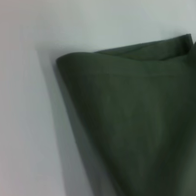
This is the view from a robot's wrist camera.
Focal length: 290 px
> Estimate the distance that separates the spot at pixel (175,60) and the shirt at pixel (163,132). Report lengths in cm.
Around 10.3 centimetres, point to point.
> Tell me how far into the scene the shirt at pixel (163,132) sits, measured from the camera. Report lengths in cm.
Its depth is about 24.4 centimetres.
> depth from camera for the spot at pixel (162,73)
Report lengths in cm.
Roughly 28.9 centimetres.
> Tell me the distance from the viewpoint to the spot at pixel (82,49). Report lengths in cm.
Roughly 24.2 centimetres.
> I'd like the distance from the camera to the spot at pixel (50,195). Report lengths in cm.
It's 18.6 centimetres away.
